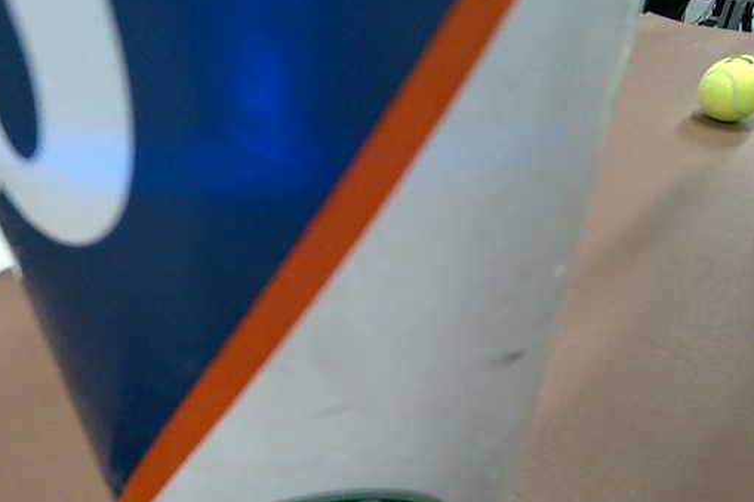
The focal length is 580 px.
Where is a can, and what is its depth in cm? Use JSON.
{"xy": [288, 173], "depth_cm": 5.9}
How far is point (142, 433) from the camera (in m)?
0.08
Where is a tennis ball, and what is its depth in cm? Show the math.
Pixel: (736, 85)
Endpoints: (721, 60), (749, 114)
Apparent size = sqrt((749 - 721)^2 + (114 - 60)^2) = 61 px
Physical size ≈ 6.3 cm
Distance from the camera = focal length * physical size / apparent size = 580 * 6.3 / 61 = 59.9 cm
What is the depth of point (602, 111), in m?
0.07
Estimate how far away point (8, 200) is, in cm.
6.6
